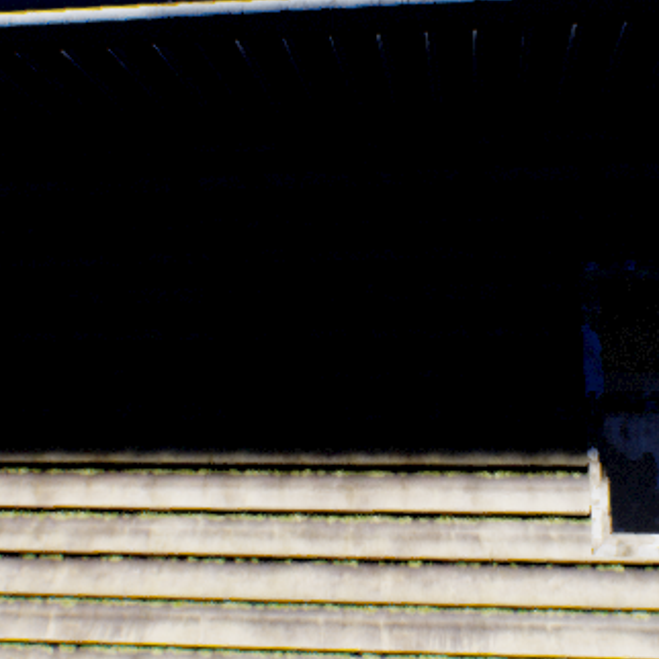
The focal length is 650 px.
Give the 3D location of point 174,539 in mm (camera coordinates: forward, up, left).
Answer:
(3822, -1156, 818)

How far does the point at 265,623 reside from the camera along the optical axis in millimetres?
3616

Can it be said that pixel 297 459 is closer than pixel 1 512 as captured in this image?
Yes

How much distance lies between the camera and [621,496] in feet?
40.2

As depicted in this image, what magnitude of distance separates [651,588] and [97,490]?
10.1 feet

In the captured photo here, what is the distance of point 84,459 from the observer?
4040 millimetres

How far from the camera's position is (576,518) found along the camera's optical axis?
3.33 m

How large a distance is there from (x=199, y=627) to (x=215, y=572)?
29cm

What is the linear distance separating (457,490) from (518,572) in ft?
1.71

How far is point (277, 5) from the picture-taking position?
9.54 ft

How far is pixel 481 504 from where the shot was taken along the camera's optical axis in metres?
3.46

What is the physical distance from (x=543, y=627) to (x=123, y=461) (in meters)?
2.48

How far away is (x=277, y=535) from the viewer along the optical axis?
369cm

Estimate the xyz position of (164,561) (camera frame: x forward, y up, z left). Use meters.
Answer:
(3.81, -1.27, 0.87)

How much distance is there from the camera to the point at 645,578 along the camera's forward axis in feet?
10.5

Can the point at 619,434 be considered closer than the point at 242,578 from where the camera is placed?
No

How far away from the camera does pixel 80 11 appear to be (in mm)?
3128

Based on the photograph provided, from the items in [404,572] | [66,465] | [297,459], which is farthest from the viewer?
[66,465]

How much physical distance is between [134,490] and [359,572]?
53.7 inches

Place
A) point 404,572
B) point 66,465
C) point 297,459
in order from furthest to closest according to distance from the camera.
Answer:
point 66,465
point 297,459
point 404,572

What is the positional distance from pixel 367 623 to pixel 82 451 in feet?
6.22

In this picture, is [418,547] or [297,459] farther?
[297,459]

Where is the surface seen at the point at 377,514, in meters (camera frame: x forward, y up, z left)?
(3.58, -1.00, -0.28)
